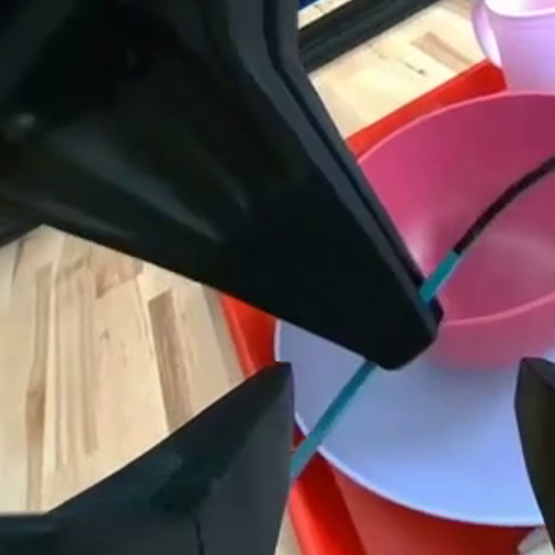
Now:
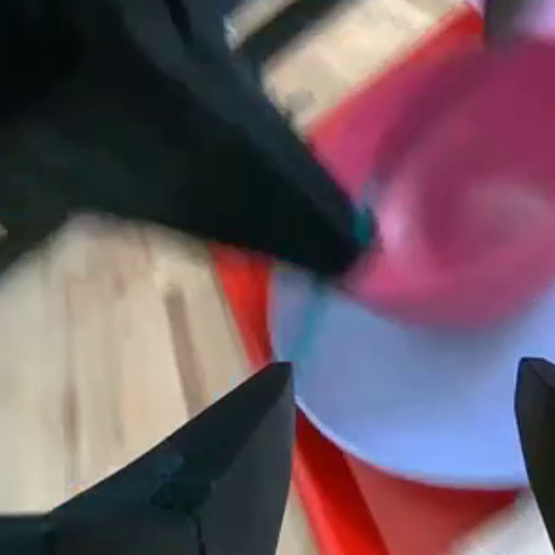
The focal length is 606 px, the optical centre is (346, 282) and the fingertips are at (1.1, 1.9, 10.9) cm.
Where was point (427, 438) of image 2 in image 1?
[434, 471]
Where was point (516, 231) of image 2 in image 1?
[531, 285]
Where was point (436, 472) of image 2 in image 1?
[442, 503]
